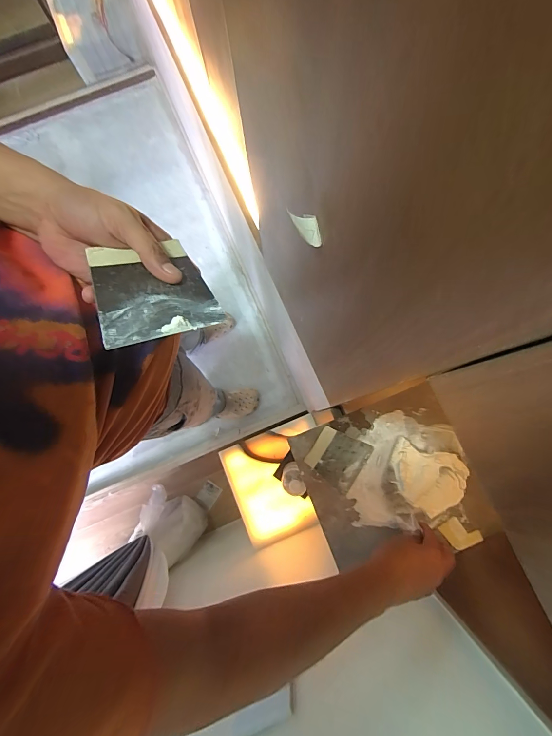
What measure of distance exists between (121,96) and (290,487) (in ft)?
7.86

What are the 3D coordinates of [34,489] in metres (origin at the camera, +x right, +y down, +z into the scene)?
(-0.147, 0.074, 0.206)

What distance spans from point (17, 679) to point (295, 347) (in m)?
1.36

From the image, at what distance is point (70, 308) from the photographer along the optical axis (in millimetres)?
288

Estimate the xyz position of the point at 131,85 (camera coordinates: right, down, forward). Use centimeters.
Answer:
(-87.0, -169.9, 197.2)

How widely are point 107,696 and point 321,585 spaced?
0.28m

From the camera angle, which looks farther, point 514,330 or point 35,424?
point 35,424

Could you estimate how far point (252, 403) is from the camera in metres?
1.46

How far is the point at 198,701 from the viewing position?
0.29m

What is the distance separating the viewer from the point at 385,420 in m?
0.66

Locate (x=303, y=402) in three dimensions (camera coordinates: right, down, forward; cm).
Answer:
(12.1, 15.2, 146.5)

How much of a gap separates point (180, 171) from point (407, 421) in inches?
70.66

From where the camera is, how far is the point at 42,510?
20.5 cm

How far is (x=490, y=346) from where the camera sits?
0.14 meters

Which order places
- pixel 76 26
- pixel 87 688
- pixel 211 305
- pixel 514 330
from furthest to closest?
pixel 76 26 → pixel 211 305 → pixel 87 688 → pixel 514 330

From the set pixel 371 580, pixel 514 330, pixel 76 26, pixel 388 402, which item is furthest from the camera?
pixel 76 26

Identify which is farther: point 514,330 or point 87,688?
point 87,688

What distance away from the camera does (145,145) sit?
1870 mm

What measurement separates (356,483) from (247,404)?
0.86 metres

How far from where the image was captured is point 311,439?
664 millimetres

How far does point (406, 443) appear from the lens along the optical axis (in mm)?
652

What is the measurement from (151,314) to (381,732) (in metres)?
0.60

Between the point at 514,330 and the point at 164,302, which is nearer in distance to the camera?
the point at 514,330
